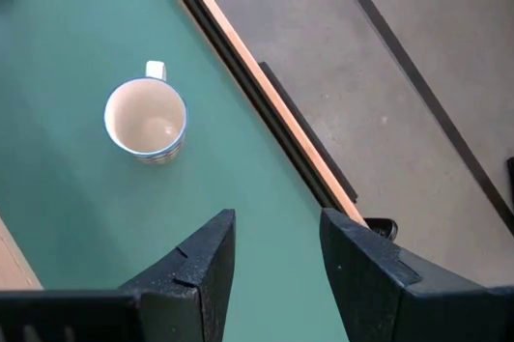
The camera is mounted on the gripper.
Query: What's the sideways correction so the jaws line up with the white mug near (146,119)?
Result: About 15.6 centimeters to the left.
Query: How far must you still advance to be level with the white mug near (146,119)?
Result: Approx. 31.5 centimeters.
